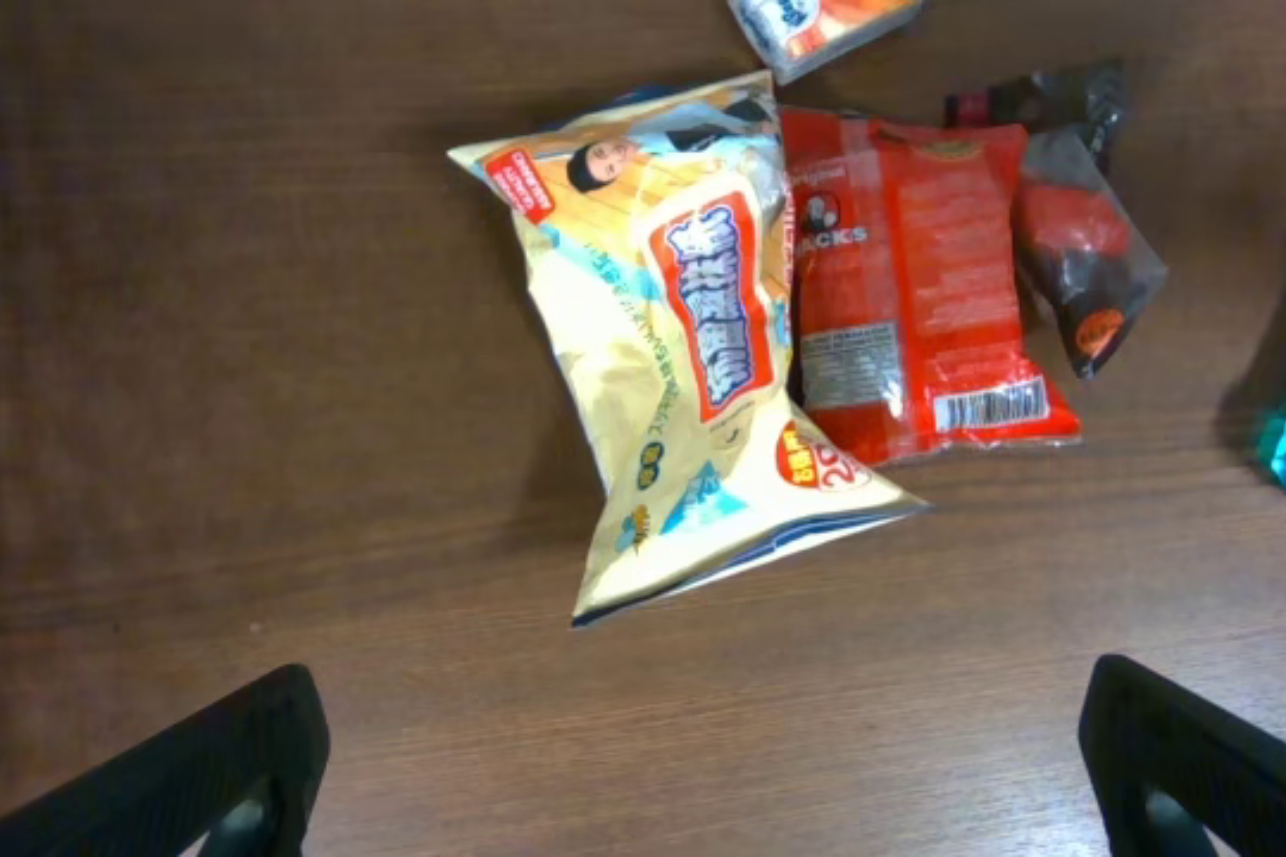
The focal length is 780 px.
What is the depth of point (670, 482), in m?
0.280
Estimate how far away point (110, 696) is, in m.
0.298
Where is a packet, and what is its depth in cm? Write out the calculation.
Pixel: (1096, 270)
Opposite edges: (1031, 141), (1128, 334)
Apparent size = √((1128 − 1031)² + (334 − 141)²) = 216 px
Actual size ≈ 9.7 cm
Distance from the camera = focal length × actual size / apparent size = 780 × 9.7 / 216 = 35.0 cm
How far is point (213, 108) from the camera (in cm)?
32.3
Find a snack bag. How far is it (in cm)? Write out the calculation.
Pixel: (646, 194)
Opposite edges: (627, 105), (750, 568)
Apparent size = √((750 − 627)² + (568 − 105)²) = 479 px
Actual size ≈ 18.3 cm
Distance from the camera = focal length × actual size / apparent size = 780 × 18.3 / 479 = 29.8 cm
